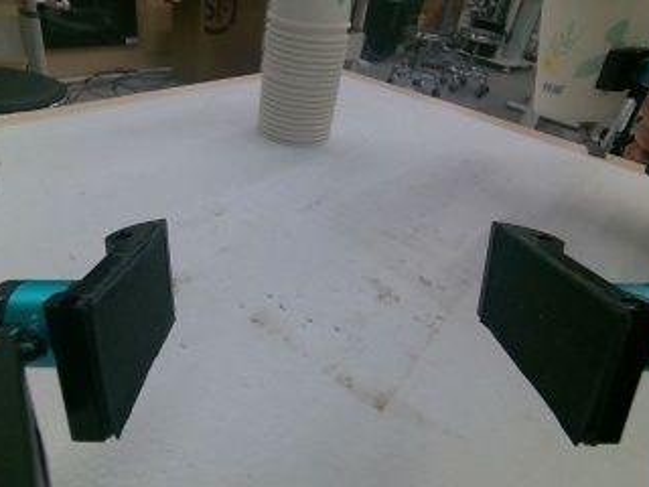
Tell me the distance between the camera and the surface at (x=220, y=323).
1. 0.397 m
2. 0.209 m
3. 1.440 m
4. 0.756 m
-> 2.
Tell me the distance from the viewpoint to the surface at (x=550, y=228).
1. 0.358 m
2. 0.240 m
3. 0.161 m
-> 1.
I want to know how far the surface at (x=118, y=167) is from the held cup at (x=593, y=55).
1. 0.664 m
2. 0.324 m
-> 2.
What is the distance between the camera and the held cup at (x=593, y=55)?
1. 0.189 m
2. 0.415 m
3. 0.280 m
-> 3.
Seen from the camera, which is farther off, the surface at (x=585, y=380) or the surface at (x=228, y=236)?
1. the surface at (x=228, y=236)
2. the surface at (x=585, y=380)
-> 1.
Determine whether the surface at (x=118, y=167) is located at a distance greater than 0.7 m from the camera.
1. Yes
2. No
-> 2.
